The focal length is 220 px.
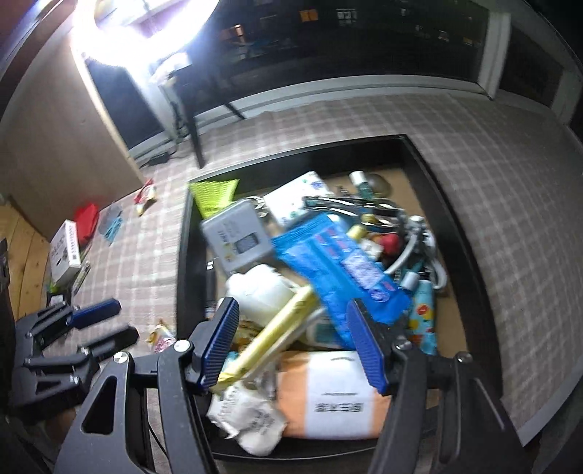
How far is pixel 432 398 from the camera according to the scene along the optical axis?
0.497 feet

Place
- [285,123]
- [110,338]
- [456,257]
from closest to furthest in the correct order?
[110,338] < [456,257] < [285,123]

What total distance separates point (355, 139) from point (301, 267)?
181mm

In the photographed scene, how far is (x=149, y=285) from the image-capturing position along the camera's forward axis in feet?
0.874

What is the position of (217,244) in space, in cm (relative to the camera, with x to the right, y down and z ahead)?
(-7.9, 0.2, 22.7)

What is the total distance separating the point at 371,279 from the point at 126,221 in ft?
1.349

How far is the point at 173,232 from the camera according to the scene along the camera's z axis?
29.7 cm

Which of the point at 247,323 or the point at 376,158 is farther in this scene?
the point at 376,158

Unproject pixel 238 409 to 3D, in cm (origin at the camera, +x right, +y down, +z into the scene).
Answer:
(-4.7, 14.5, 15.2)

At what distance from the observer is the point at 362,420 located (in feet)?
0.411

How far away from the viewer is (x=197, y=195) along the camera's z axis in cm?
25.1

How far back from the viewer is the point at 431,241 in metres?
0.207

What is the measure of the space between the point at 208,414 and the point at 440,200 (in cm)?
31.9

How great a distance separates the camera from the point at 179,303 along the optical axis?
20.0 cm

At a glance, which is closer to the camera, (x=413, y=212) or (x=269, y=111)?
(x=413, y=212)

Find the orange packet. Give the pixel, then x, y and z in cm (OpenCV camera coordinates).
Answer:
(335, 397), at (3.3, 11.7, 13.9)

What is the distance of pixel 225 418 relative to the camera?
14.8 centimetres

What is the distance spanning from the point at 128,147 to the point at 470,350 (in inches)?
29.32
